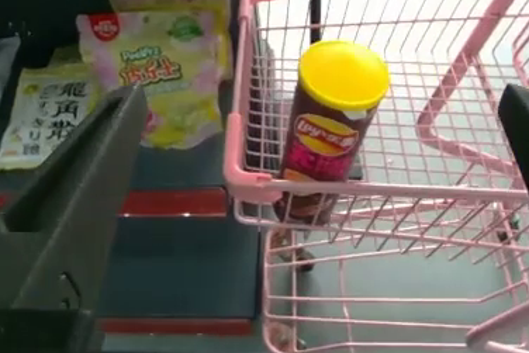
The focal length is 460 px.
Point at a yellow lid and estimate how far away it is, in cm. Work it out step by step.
Location: (345, 78)
Edge pixels: (300, 75), (387, 75)
Span in the image = 387 − 300 = 87 px
Actual span ≈ 6.4 cm
Depth = focal length × actual span ÷ span in the image = 460 × 6.4 ÷ 87 = 33.8 cm
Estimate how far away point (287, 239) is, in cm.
100.3
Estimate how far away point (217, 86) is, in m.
0.620
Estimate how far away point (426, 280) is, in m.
1.076
